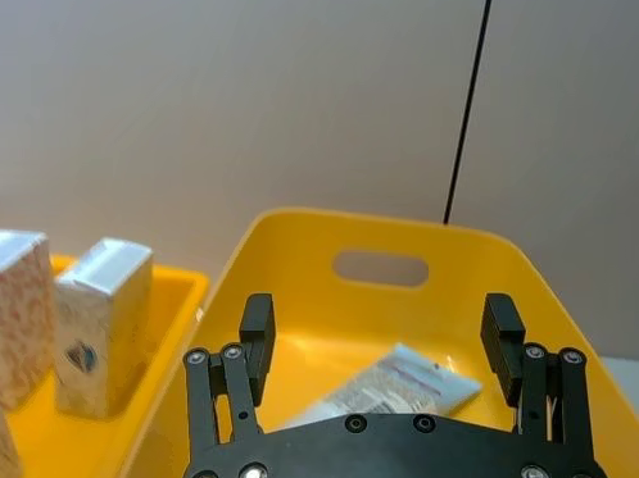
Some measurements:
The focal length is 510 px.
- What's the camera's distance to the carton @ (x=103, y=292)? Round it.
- About 0.29 m from the camera.
